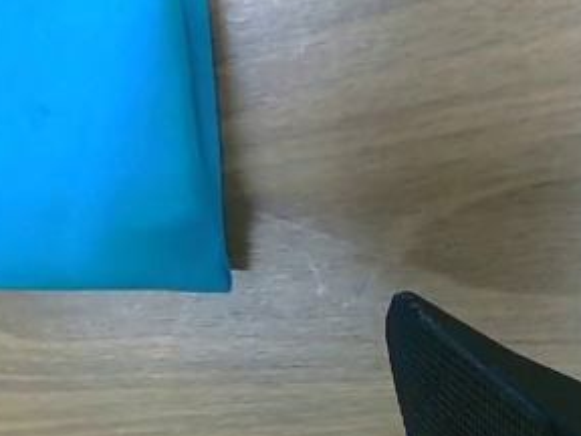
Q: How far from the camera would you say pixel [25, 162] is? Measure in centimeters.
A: 18.2cm
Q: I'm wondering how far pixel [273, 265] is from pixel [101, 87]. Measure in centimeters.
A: 6.0cm
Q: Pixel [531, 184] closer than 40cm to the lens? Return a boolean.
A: true
